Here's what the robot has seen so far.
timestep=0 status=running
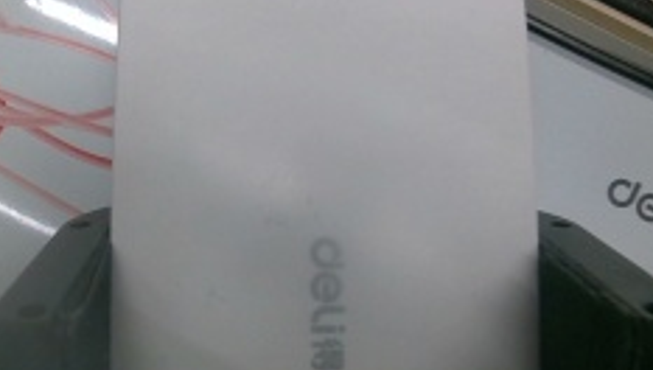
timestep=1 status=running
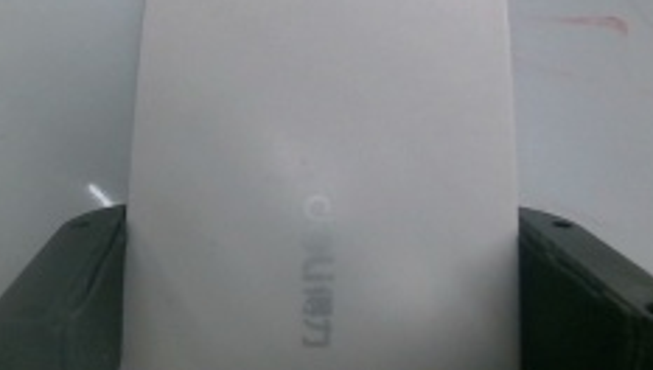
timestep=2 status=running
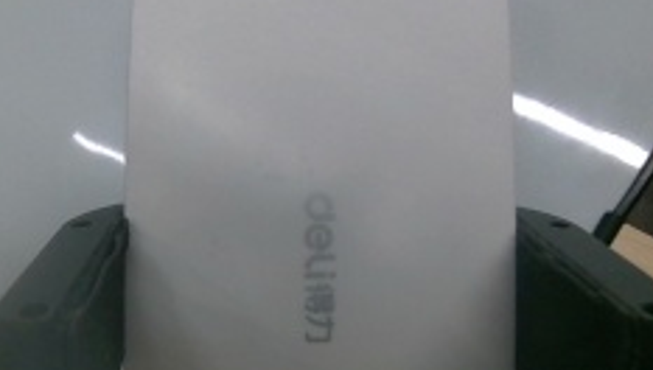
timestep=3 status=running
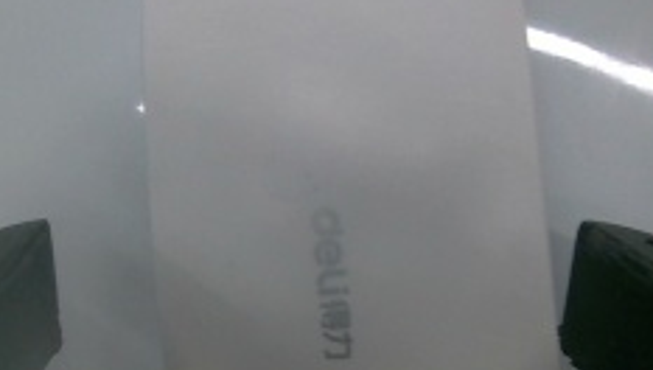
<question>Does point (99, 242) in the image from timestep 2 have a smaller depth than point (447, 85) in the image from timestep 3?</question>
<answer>Yes</answer>
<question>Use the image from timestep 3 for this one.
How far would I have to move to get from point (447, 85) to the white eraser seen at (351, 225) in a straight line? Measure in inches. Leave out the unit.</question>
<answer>1.2</answer>
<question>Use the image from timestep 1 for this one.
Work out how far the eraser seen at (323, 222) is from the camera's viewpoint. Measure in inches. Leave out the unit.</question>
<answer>3.5</answer>
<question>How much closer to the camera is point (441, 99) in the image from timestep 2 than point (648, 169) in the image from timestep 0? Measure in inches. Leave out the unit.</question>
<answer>1.6</answer>
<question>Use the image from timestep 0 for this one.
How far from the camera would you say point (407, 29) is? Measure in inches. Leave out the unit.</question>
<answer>3.5</answer>
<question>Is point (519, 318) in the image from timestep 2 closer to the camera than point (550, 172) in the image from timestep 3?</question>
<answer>Yes</answer>
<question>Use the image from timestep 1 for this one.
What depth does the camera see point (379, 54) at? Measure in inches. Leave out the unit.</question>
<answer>3.8</answer>
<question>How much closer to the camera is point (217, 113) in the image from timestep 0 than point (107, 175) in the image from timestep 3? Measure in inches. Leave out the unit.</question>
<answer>1.9</answer>
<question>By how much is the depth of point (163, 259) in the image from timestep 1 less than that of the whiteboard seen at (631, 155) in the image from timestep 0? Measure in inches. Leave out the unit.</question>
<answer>1.8</answer>
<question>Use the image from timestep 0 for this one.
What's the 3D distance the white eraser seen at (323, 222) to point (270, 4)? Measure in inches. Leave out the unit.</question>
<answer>1.3</answer>
